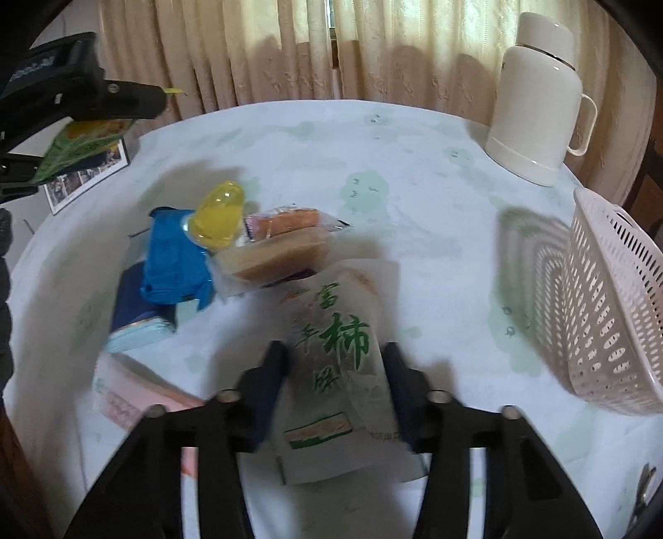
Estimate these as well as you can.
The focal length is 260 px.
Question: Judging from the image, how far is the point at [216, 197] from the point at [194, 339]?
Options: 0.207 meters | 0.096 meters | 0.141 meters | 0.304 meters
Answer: 0.096 meters

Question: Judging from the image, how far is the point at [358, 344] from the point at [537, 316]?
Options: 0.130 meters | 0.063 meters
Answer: 0.130 meters

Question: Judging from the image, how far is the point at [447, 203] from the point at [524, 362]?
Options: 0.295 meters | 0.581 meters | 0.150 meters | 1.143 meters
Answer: 0.150 meters

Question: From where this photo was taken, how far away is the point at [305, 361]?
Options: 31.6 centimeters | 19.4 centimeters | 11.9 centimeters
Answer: 11.9 centimeters

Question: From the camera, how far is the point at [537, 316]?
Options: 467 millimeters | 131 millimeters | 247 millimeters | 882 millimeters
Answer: 131 millimeters

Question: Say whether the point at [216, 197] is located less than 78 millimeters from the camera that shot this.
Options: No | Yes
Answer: No

